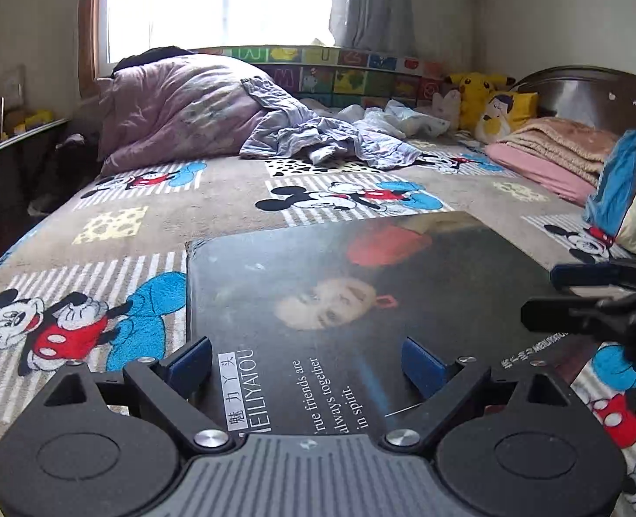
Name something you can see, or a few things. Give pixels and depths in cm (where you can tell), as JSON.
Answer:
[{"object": "cartoon-mouse blanket", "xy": [105, 234], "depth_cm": 49.8}, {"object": "headboard", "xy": [585, 90]}, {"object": "window", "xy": [218, 12]}, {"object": "pink duvet", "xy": [171, 108], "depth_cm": 91.1}]

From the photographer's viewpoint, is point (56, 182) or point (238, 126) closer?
point (238, 126)

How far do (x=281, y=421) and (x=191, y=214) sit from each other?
52.1cm

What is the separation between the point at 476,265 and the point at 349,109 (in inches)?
51.83

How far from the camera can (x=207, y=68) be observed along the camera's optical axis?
100.1cm

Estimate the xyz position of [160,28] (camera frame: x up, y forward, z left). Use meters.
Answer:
(1.133, 1.163, 0.754)

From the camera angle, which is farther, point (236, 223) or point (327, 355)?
point (236, 223)

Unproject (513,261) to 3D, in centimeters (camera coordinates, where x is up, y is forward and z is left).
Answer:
(-0.2, 22.4, -15.3)

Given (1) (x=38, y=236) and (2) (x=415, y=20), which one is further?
(2) (x=415, y=20)

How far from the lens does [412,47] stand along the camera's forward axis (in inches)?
58.01

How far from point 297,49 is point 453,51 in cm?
96.6

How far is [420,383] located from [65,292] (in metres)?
0.444

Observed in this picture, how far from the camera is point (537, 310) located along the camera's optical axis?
154 millimetres

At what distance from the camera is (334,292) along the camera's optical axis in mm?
188

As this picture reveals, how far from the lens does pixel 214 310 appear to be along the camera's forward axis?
0.168 metres

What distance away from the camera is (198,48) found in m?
1.205

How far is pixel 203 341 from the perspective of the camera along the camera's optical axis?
13.0 cm

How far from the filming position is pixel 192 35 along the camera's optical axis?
1222 millimetres
